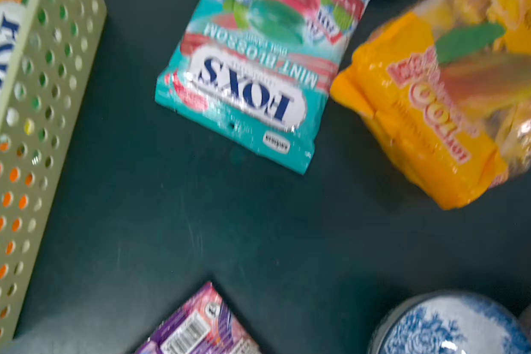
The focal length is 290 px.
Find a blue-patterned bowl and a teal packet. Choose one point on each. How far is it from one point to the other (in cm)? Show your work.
Blue-patterned bowl: pixel (449, 336), depth ≈ 22.2 cm
Teal packet: pixel (246, 77), depth ≈ 23.3 cm
Offset across the image ≈ 24.6 cm
Depth offset = 23.3 - 22.2 = 1.1 cm
Distance = sqrt(offset across the image^2 + depth offset^2) = sqrt(24.6^2 + 1.1^2) = 24.6 cm
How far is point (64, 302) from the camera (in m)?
0.23
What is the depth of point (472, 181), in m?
0.20
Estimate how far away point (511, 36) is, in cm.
21.7
